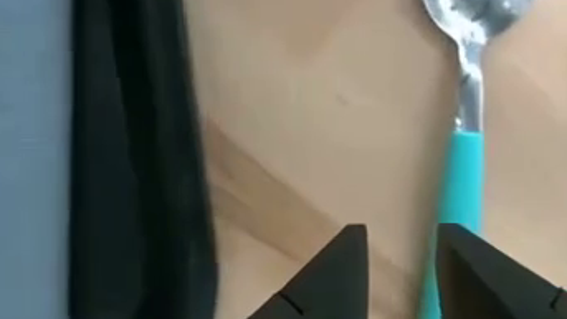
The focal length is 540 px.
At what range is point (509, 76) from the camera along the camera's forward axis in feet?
0.555

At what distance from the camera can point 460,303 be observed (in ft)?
0.274

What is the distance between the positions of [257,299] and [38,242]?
63 mm

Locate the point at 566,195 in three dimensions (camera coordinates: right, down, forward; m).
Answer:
(0.097, 0.012, 0.173)

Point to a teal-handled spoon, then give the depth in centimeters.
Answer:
[473, 32], 16.6 centimeters

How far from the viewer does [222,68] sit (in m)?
0.165

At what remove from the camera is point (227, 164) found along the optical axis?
167mm

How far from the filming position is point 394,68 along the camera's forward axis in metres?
0.168

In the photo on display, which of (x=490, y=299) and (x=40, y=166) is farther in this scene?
(x=40, y=166)

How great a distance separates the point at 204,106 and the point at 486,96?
0.090 metres

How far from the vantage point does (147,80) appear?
15.3 cm

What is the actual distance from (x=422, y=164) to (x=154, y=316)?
9.3cm

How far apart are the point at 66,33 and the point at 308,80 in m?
0.067

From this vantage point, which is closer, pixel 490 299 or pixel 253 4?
pixel 490 299

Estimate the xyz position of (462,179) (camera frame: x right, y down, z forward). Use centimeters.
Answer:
(5.7, 0.6, 16.5)

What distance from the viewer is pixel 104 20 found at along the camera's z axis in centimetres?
15.9

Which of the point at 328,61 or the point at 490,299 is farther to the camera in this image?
the point at 328,61

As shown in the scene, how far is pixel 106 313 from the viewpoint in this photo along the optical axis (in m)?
0.165
